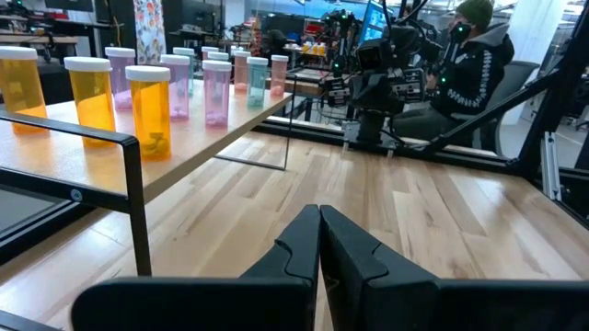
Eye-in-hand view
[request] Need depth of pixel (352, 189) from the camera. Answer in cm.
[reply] 54 centimetres
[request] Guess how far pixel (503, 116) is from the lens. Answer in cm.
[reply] 70 centimetres
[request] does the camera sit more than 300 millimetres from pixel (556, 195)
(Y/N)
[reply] Y
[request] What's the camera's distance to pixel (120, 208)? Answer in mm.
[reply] 172 millimetres
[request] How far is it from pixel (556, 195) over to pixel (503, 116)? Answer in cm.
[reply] 21 centimetres
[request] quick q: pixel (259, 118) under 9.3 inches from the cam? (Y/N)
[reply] N
